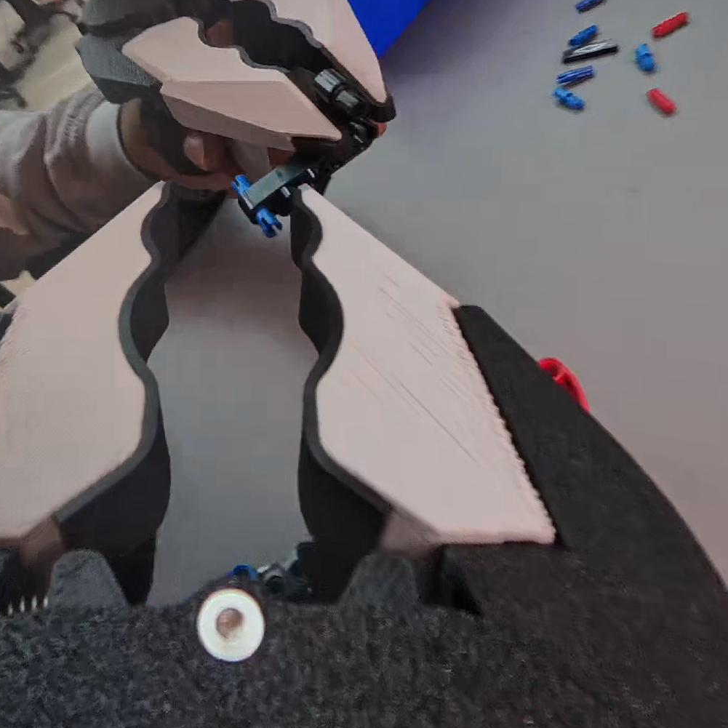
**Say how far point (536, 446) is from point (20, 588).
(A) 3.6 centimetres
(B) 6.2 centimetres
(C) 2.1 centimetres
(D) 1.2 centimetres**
B

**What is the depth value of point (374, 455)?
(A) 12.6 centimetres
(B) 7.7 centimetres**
B

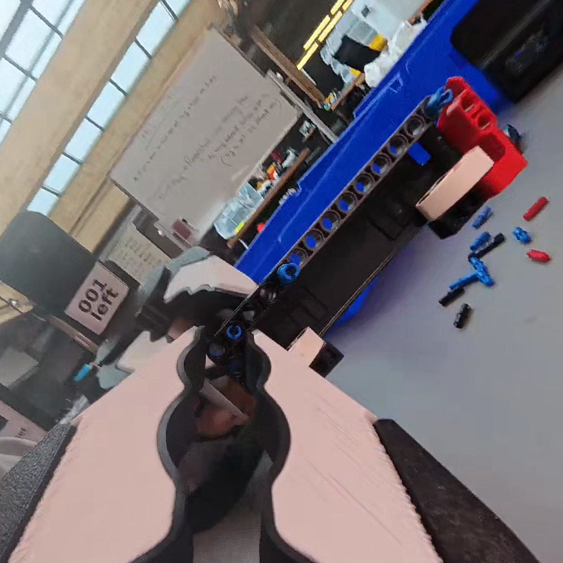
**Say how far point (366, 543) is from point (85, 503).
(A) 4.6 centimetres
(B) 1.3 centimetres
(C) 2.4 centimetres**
A

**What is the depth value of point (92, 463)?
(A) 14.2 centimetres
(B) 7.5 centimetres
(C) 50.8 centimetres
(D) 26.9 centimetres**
B

